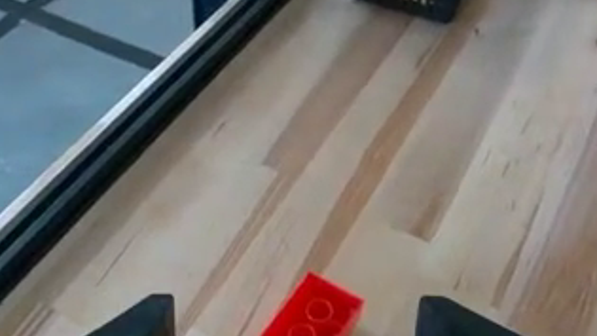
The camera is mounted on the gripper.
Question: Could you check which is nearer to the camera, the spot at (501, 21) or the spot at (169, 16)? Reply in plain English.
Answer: The spot at (501, 21) is nearer the lens.

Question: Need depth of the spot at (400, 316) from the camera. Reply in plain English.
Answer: Somewhere near 31.8 centimetres.

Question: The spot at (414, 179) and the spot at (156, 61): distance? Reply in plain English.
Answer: Best guess: 163.0 centimetres.

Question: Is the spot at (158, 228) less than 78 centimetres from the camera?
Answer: Yep

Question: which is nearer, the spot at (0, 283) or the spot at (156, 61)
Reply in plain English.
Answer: The spot at (0, 283) is nearer the lens.

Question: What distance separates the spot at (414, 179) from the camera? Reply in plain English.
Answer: The depth is 38.5 centimetres.

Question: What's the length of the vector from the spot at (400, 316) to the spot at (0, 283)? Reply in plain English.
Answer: That's roughly 21.2 centimetres.

